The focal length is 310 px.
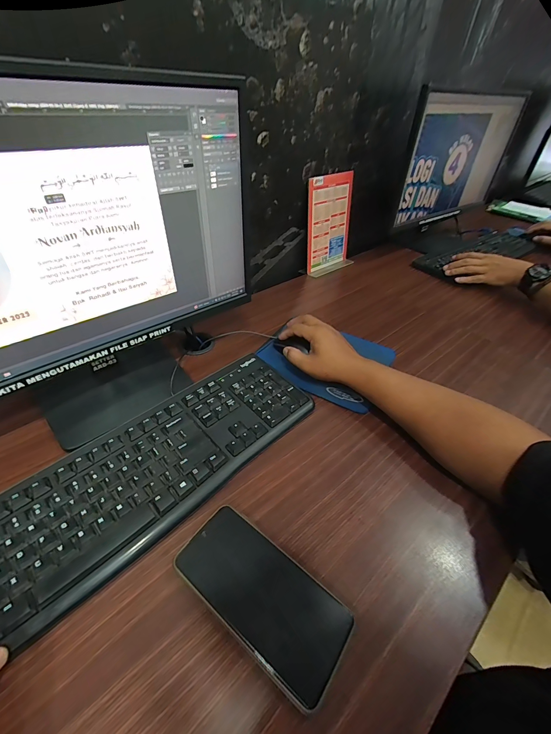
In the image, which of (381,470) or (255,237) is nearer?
(381,470)

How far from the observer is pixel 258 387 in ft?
1.52

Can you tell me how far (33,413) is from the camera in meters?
0.46

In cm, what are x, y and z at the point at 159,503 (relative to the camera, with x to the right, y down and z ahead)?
(-12.5, 14.7, 33.4)

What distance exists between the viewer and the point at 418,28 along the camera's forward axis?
2.112 ft

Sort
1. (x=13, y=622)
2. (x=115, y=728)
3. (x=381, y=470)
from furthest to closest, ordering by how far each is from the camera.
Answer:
(x=381, y=470) → (x=13, y=622) → (x=115, y=728)

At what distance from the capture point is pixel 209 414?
0.42 metres

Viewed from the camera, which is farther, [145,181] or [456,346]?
[456,346]

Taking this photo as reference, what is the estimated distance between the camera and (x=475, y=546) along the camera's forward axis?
33.4 cm

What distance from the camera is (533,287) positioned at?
68.2 centimetres

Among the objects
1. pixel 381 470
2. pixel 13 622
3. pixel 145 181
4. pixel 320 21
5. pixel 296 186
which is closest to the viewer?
pixel 13 622

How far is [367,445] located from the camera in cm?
41.9

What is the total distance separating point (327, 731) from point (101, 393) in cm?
43.8

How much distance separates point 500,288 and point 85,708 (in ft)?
3.08

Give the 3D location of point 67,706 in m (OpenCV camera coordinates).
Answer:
(-0.159, 0.259, 0.236)

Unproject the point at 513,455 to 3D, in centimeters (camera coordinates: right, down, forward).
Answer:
(25.9, 9.6, 33.6)

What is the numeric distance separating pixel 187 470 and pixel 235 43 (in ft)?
1.95

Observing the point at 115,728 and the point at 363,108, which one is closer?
the point at 115,728

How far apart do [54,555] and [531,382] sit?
0.70 meters

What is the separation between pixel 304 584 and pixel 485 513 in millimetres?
226

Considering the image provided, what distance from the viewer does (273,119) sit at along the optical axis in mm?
546

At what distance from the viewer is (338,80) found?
58.6 centimetres

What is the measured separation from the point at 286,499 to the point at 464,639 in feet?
0.64
